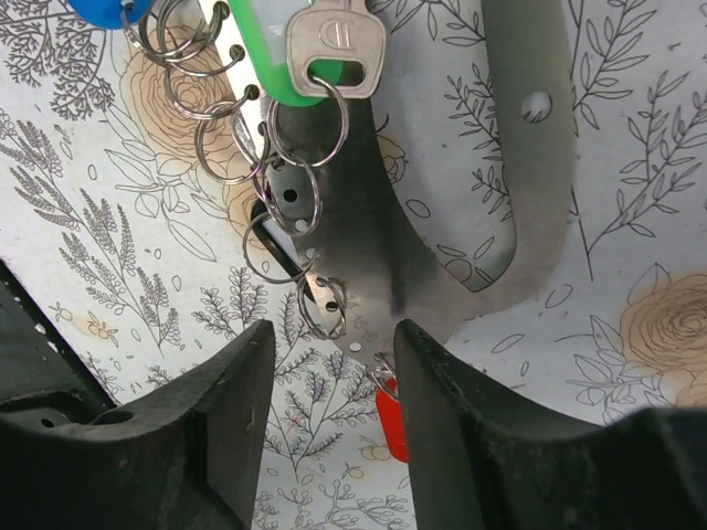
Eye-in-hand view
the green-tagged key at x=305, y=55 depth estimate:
11.5 centimeters
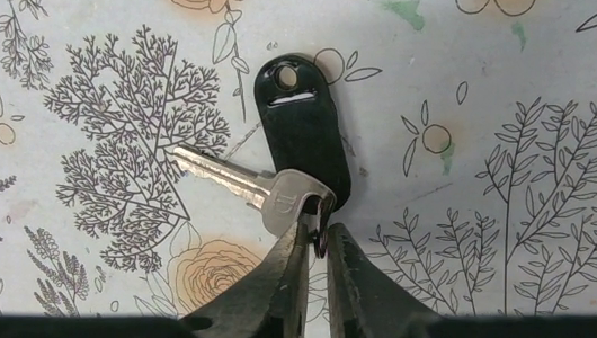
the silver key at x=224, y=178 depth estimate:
15.5 centimeters
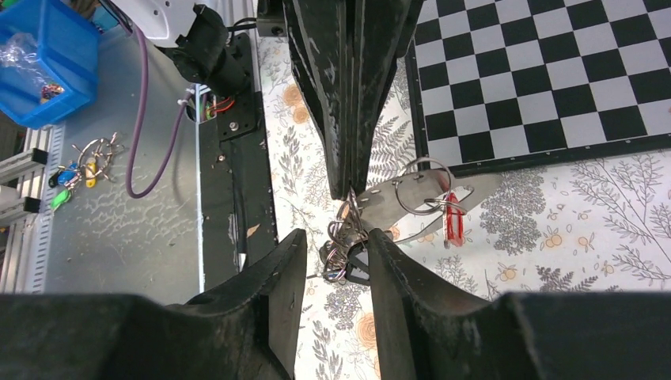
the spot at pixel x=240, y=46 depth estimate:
58.8 centimeters
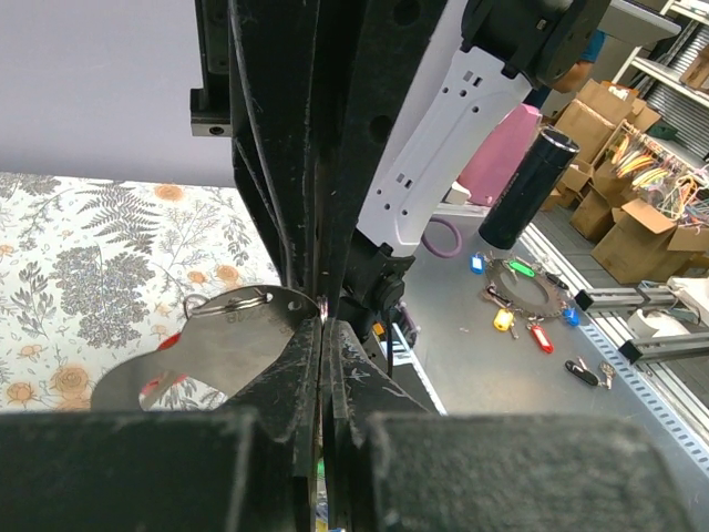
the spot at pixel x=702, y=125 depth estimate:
356.1 centimeters
